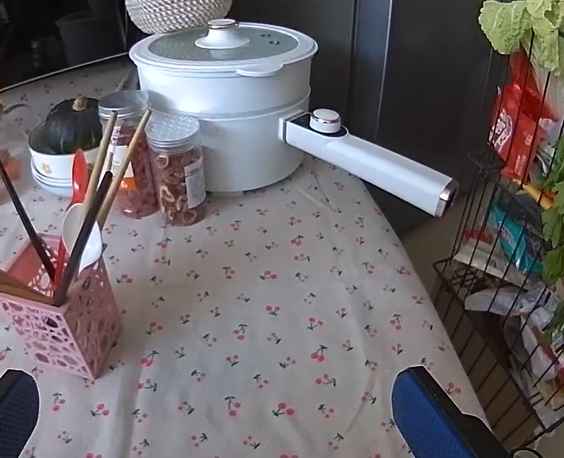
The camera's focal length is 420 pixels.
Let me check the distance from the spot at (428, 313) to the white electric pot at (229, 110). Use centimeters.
29.8 centimeters

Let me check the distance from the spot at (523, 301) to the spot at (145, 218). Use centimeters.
46.4 centimeters

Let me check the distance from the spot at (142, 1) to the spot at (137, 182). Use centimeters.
25.6 centimeters

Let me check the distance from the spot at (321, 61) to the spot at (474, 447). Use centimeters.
72.5 centimeters

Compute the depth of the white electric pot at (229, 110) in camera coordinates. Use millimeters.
450 millimeters

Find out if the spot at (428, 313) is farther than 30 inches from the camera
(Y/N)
N

